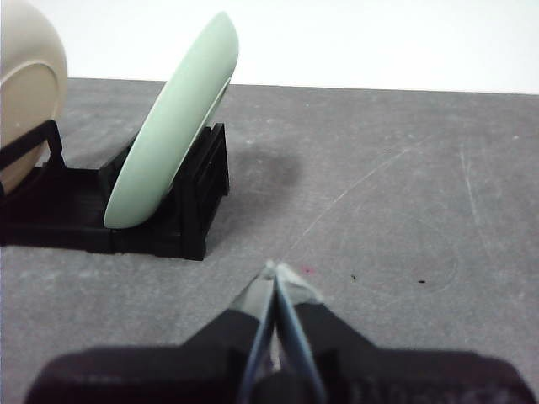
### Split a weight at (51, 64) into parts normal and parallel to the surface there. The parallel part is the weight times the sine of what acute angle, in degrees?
68 deg.

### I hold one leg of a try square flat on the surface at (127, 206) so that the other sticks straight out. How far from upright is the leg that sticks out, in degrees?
60 deg.

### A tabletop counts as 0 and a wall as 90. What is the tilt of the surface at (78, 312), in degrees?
0 deg.

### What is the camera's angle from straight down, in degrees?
57 deg.

